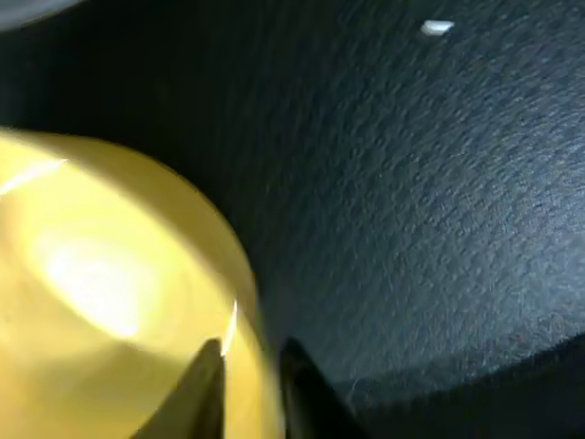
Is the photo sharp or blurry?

The photo is rather blurry, especially around the yellow object.

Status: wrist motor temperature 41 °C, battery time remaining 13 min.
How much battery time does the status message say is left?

The status message says 13 minutes of battery time are left.

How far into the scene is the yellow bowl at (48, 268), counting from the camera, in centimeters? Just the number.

12.5

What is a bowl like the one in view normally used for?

Holding food

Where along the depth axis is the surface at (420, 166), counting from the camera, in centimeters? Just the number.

11.3

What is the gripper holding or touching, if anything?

Possibly the yellow bowl's rim

